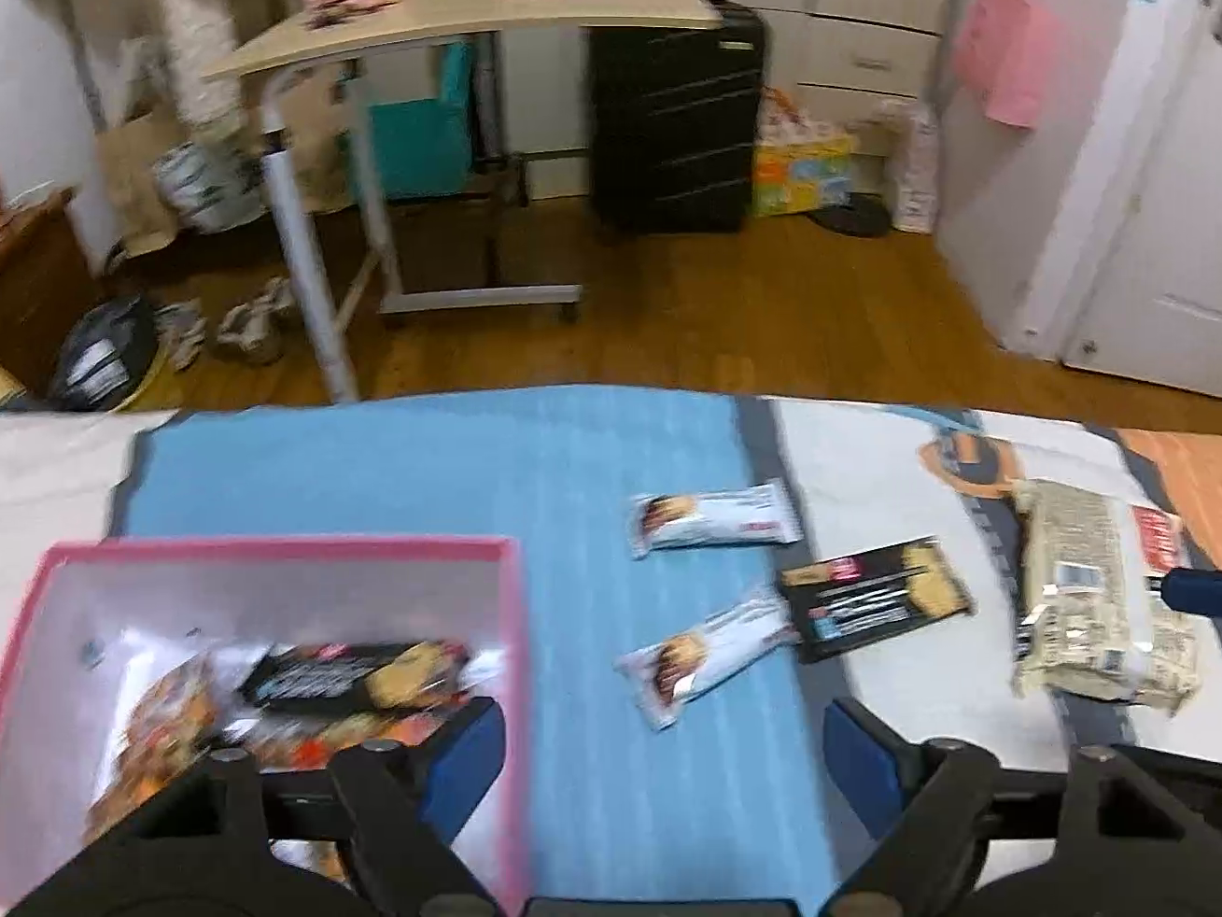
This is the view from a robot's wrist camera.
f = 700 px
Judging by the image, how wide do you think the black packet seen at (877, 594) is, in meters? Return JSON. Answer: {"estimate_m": 0.055}
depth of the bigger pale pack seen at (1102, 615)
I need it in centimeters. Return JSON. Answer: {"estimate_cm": 37.2}
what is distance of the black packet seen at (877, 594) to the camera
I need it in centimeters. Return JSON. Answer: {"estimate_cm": 39.8}
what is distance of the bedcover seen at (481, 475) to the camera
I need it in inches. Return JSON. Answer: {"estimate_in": 18.4}
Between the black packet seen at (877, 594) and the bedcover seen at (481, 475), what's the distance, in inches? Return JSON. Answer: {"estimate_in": 10.7}
